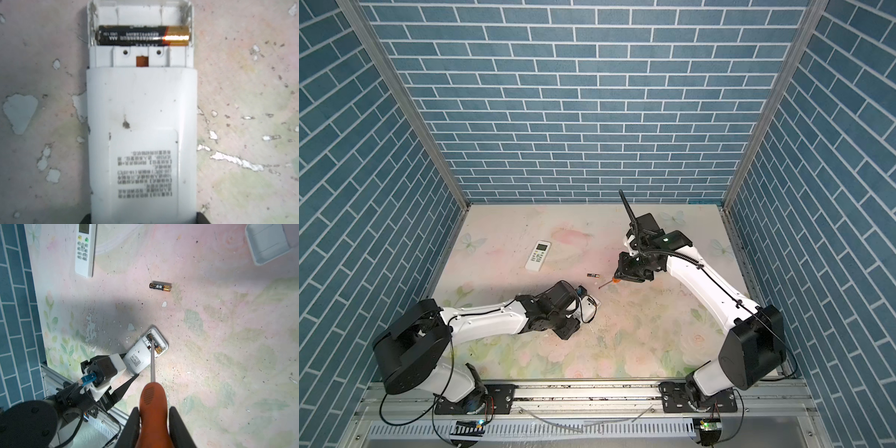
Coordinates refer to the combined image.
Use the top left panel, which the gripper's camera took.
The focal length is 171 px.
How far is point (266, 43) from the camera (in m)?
0.099
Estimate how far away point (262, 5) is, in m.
0.098
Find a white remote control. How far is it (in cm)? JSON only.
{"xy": [142, 118], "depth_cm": 8.0}
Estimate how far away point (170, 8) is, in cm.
9.1
